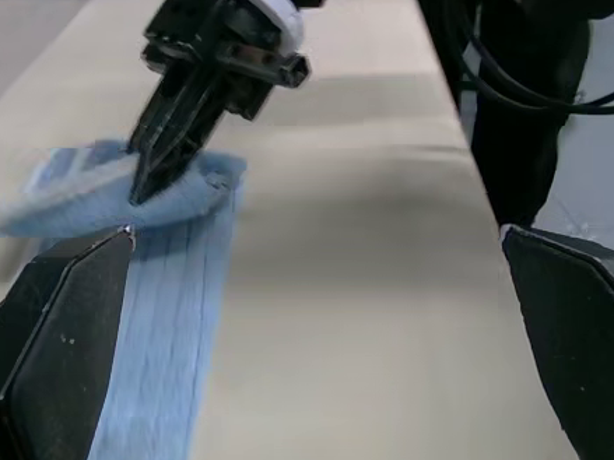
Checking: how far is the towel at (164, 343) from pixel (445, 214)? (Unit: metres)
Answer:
0.18 metres.
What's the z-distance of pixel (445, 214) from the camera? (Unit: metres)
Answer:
0.33 metres.
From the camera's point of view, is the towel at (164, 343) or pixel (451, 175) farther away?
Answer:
Pixel (451, 175).
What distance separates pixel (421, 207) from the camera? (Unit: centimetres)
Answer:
34 centimetres.
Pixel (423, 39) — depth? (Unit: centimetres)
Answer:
53 centimetres.
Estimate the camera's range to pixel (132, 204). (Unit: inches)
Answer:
11 inches.
